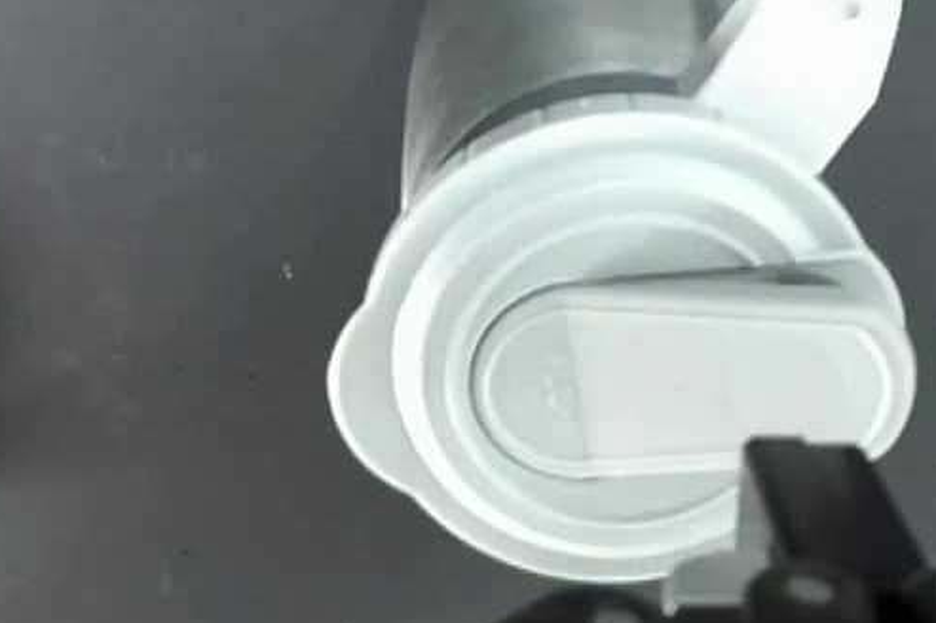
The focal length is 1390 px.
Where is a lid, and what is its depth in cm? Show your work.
Pixel: (633, 312)
Edges: (373, 470), (840, 205)
Size in the image = sqrt((840 - 373)^2 + (470 - 205)^2) = 537 px
True size: about 8.7 cm
Distance from the camera = focal length * true size / size in the image = 1390 * 8.7 / 537 = 22.5 cm
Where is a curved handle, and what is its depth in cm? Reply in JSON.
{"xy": [785, 75], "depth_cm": 22.3}
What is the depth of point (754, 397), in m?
0.217
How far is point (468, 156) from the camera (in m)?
0.214
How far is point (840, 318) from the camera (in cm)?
21.2
